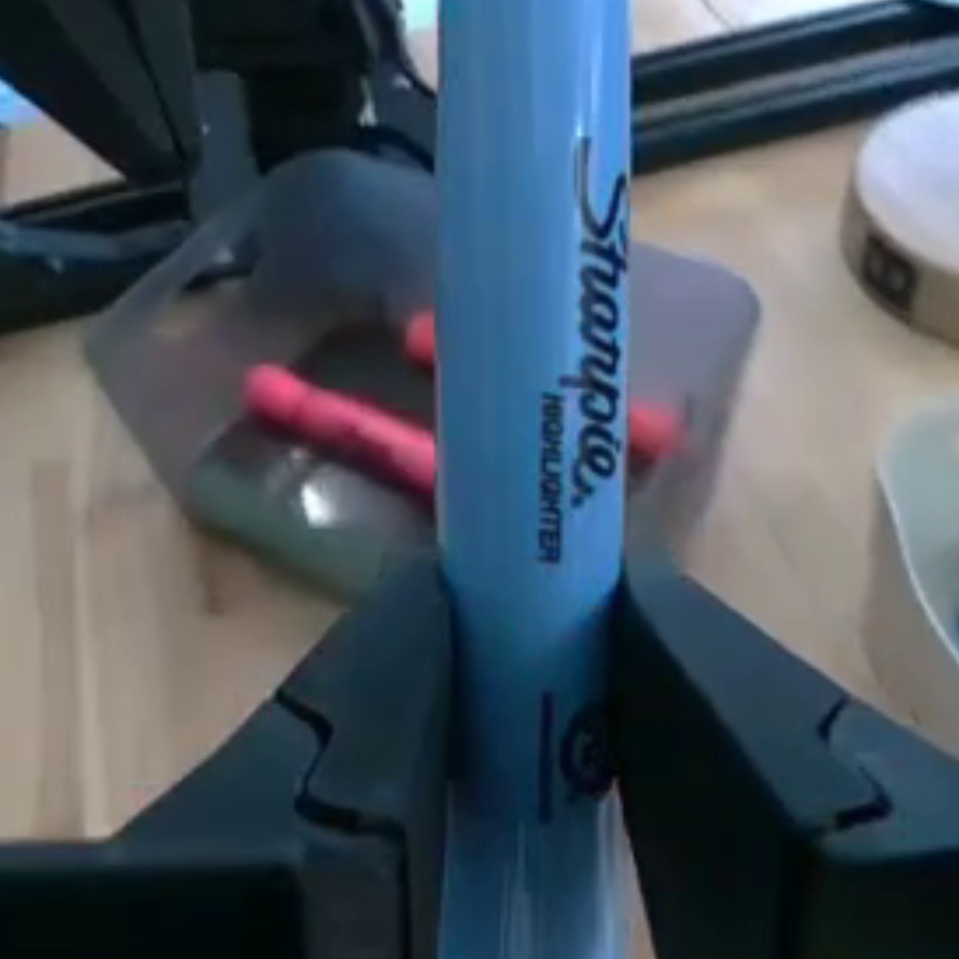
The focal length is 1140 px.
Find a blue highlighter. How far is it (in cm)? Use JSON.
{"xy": [533, 880], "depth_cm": 9.3}
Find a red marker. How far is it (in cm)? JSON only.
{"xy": [652, 418], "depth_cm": 36.0}
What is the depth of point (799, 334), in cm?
44.9
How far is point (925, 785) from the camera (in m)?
0.06
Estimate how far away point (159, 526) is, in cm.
41.9
